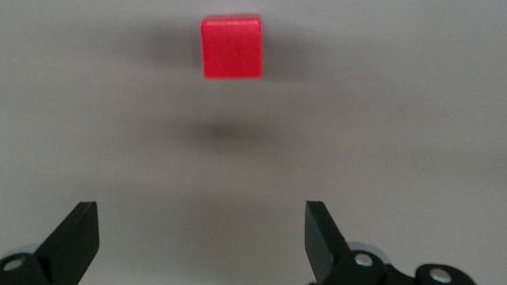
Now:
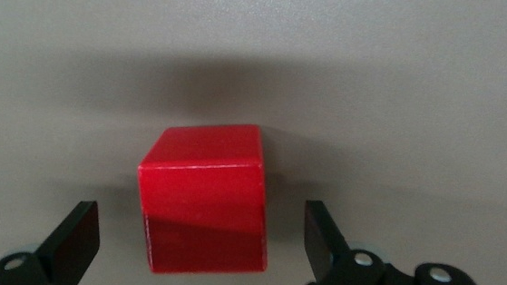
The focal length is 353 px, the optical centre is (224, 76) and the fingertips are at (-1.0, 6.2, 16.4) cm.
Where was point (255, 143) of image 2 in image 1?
[256, 15]
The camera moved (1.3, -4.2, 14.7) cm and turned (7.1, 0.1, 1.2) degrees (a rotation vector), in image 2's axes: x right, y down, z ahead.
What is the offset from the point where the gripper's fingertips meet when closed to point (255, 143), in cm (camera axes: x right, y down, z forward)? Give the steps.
Same point in image 1: (256, 15)
Lens distortion: small
Without the rotation = (256, 15) rotated by (-7.1, -0.1, -1.2) degrees = (254, 59)
Disparity in y = 59 - 143 = -84 px
Pixels from centre = 59 - 76 = -17 px
Depth = (focal length × move down - pixels from centre × move ahead) / disparity = (353 × (-4.2) - (-17) × 14.7) / (-84) = (-1482.6 - (-249.9)) / (-84) = -1232.7 / (-84) = 14.7 cm
Right of the camera = (x - centre x) × depth / focal length = (255 - 224) × 14.7 / 353 = 1.3 cm
Down from the camera = (y - centre y) × depth / focal length = (143 - 76) × 14.7 / 353 = 2.8 cm
From the fingertips = (right, down, depth) - fingertips = (1.3, 2.8, 14.7) - (-1.0, 6.2, 16.4) = (2.3, -3.4, -1.7) cm
Between the fingers? no
